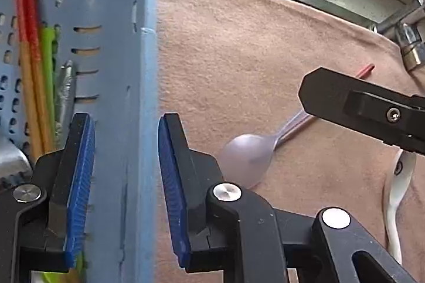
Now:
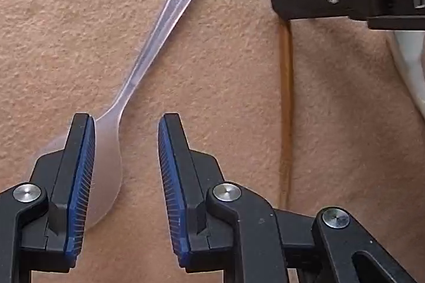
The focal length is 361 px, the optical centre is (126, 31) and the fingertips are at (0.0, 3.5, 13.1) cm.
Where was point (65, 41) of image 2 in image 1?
[260, 93]
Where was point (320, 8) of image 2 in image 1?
[370, 121]
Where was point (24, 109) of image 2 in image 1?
[233, 113]
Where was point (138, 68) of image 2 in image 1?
[285, 128]
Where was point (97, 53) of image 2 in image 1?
[271, 108]
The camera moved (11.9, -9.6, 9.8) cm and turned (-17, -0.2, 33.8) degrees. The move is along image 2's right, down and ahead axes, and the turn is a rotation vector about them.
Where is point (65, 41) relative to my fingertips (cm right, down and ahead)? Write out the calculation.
Same point in image 1: (260, 93)
Lens distortion: too large to triangulate
Depth ≈ 15.8 cm
Right of the camera = (x − centre x) × depth / focal length = (65 − 126) × 15.8 / 361 = -2.7 cm
Down from the camera = (y − centre y) × depth / focal length = (41 − 31) × 15.8 / 361 = 0.4 cm
From the fingertips = (right, down, depth) − fingertips = (-2.7, 0.4, 15.8) − (0.0, 3.5, 13.1) = (-2.7, -3.1, 2.7) cm
Between the fingers? no
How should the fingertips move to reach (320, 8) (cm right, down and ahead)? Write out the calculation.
Same point in image 1: (370, 121)
Lens distortion: too large to triangulate
Depth ≈ 14.0 cm
Right of the camera ≈ 8.4 cm
Down from the camera ≈ -1.0 cm
From the fingertips = (right, down, depth) − fingertips = (8.4, -1.0, 14.0) − (0.0, 3.5, 13.1) = (8.4, -4.5, 0.9) cm
Between the fingers? no
